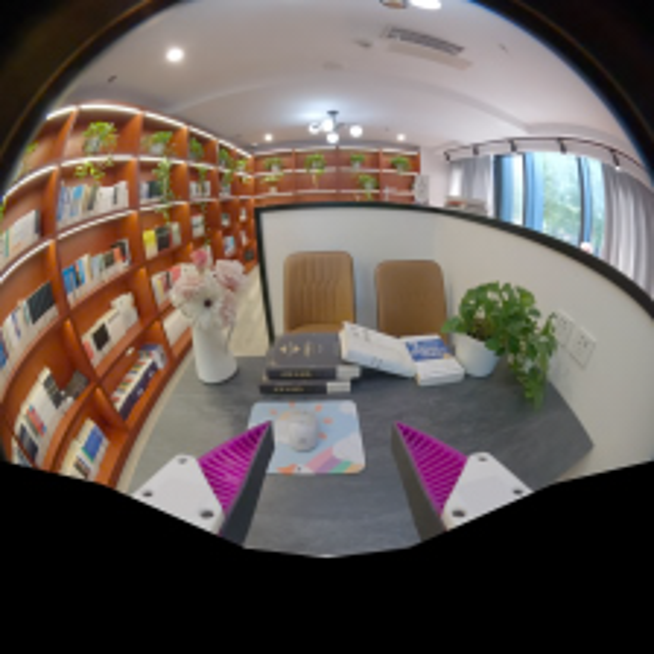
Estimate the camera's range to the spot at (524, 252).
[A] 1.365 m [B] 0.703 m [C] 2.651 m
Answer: [B]
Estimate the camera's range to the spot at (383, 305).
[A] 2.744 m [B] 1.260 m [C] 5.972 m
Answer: [B]
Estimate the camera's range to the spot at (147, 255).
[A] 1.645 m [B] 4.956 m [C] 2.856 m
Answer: [A]
